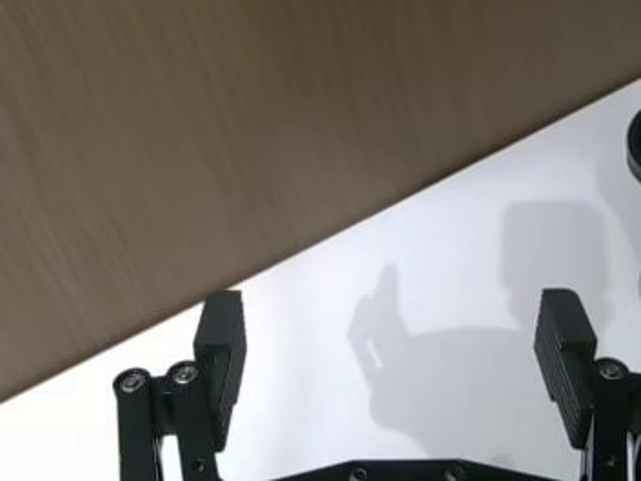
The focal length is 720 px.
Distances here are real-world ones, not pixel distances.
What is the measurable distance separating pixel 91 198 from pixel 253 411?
0.131 metres

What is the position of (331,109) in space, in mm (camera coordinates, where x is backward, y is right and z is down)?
(-396, 6, -73)

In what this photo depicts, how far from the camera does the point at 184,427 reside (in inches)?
5.69

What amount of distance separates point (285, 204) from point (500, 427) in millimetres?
180

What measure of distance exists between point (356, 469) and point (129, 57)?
0.266 metres

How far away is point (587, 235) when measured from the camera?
374mm

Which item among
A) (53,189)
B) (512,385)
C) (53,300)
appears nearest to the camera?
(512,385)

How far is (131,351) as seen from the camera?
0.398 meters

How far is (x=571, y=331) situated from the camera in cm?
15.0

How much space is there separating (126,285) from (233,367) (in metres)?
0.249

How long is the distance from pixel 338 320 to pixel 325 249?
0.061 metres

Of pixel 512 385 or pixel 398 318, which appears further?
pixel 398 318

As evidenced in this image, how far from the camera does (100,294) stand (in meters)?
0.389

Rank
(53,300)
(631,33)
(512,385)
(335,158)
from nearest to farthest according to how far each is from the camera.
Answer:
(512,385) < (53,300) < (335,158) < (631,33)

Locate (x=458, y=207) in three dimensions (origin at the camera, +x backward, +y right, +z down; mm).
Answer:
(-422, 82, -20)

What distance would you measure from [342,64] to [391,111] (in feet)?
0.151

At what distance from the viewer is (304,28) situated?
1.203 ft

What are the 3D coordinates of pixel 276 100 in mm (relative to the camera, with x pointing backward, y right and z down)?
(-380, -23, -75)

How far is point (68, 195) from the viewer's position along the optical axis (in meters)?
0.355

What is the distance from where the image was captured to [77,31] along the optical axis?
0.321 m

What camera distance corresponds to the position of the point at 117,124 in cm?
34.8

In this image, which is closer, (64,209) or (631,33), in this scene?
(64,209)

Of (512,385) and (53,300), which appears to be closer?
(512,385)
